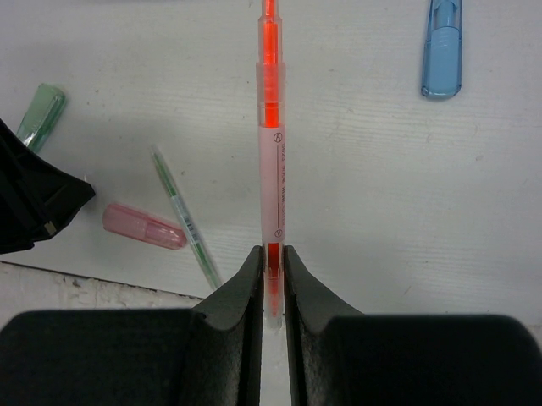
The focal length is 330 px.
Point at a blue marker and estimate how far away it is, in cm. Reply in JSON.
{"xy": [442, 46], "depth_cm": 24.2}
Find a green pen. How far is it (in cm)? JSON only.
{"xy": [187, 220], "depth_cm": 30.6}
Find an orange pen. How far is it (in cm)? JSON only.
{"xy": [271, 127], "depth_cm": 11.5}
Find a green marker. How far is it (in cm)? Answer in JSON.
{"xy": [41, 114], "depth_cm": 32.5}
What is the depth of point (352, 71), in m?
0.269
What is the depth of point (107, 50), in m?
0.318
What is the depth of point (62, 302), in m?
0.339
